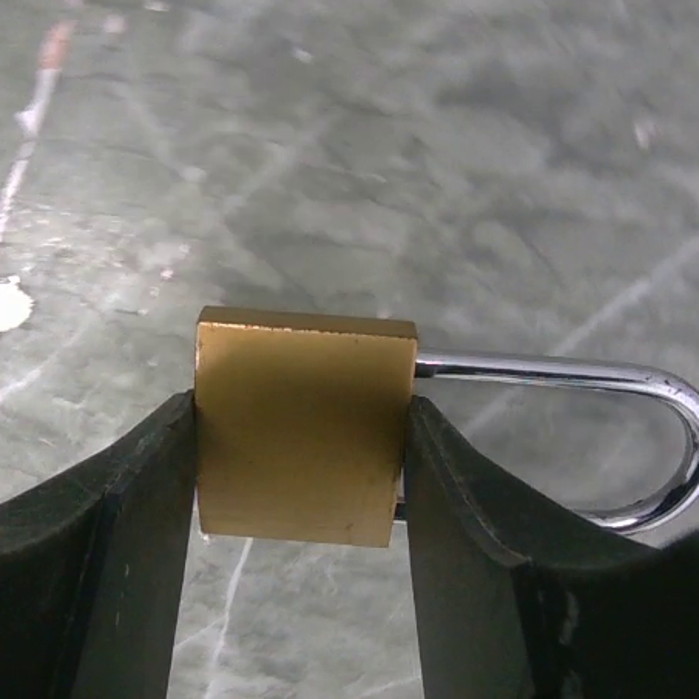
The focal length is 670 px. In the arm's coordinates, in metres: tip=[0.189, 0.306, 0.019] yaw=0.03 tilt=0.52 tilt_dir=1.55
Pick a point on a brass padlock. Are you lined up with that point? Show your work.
Brass padlock: at (307, 375)
Where the gripper would land: (301, 409)
Error right in the image ≈ 0.001 m
Error up in the image ≈ 0.014 m
Image right, in the arm's axes = (cos(yaw), sin(yaw)) = (cos(0.03), sin(0.03)) = (1.000, 0.030)
Image up, in the arm's axes = (-sin(yaw), cos(yaw)) = (-0.030, 1.000)
Move = error right × image right + error up × image up = 0.001 × (1.000, 0.030) + 0.014 × (-0.030, 1.000) = (0.001, 0.014) m
Target = tip + move = (0.189, 0.306) + (0.001, 0.014) = (0.190, 0.320) m
Distance to move = √(0.001² + 0.014²) = 0.014 m
Lined up (within 0.02 m)? 0.014 < 0.02, so yes
